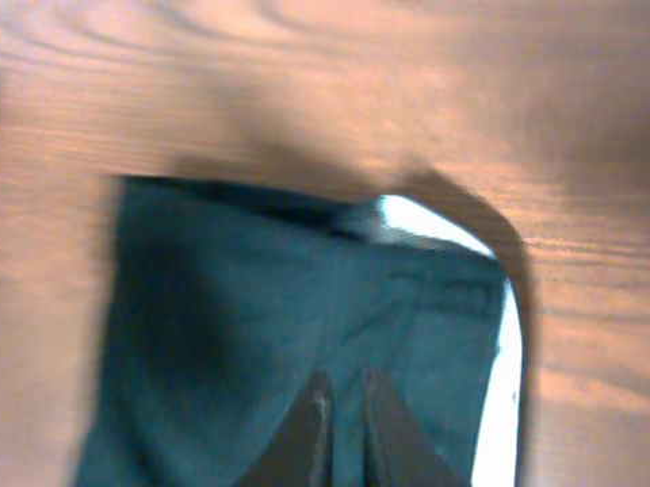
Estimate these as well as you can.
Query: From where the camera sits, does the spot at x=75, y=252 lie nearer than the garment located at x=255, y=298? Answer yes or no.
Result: no
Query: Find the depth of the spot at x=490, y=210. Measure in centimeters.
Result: 26.1 centimeters
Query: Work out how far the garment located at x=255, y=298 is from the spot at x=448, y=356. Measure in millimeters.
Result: 130 millimeters
